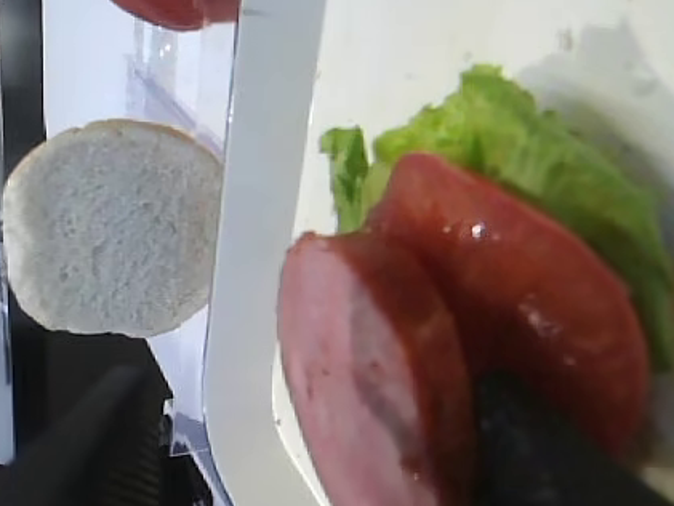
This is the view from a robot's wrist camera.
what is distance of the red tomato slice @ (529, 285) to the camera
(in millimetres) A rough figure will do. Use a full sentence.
The distance between the camera and the red tomato slice @ (529, 285) comes out to 123 millimeters.

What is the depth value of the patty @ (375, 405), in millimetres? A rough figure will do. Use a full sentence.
Measured from the camera, the patty @ (375, 405) is 123 millimeters away.

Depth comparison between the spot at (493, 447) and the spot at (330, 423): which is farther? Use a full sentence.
Of the spot at (493, 447) and the spot at (330, 423), the camera is farther from the spot at (330, 423).

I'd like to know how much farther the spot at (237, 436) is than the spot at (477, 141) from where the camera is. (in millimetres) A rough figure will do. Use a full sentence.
Seen from the camera, the spot at (237, 436) lies further off than the spot at (477, 141) by about 151 millimeters.

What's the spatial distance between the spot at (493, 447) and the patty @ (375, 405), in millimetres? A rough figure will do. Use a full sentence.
The estimated distance from the patty @ (375, 405) to the spot at (493, 447) is 29 millimeters.

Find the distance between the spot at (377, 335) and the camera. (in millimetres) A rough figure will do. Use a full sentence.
Measured from the camera, the spot at (377, 335) is 119 millimeters away.

